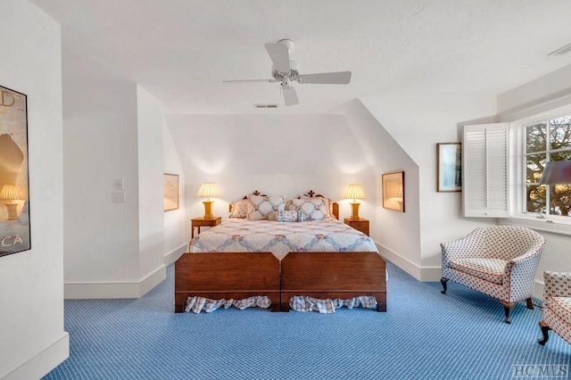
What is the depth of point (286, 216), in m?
4.06
